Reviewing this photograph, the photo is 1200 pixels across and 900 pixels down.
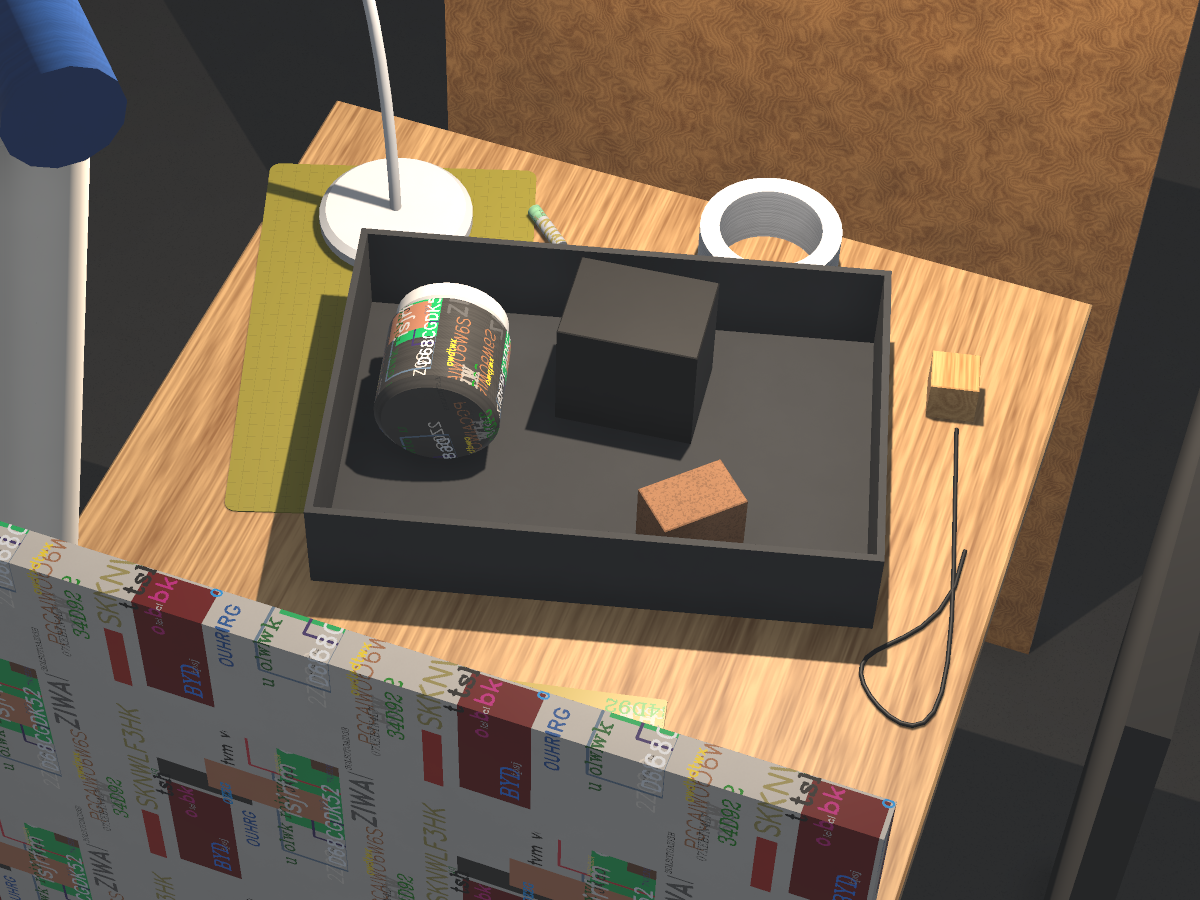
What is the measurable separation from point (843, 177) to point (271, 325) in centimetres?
60.8

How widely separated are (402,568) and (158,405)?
0.24m

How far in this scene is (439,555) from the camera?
174.6cm

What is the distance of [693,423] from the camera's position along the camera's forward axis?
1.85 meters

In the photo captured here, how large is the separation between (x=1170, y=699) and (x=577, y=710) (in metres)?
0.26

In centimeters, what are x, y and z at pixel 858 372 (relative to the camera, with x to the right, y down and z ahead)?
(18.7, -5.6, 190.8)

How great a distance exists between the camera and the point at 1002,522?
182.8 cm

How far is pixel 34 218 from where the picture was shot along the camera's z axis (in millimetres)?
1330

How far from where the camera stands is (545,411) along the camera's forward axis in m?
1.88

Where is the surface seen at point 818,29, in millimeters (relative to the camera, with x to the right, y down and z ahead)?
(182, -349, 2189)

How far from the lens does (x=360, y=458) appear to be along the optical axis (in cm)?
184.5

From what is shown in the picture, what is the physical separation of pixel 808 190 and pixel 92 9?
5.254 feet

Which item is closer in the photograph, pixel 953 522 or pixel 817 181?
pixel 953 522

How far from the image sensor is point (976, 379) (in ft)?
6.12

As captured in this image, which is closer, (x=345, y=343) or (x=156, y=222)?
(x=345, y=343)

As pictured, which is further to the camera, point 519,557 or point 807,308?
point 807,308

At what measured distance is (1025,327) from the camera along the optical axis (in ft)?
6.38
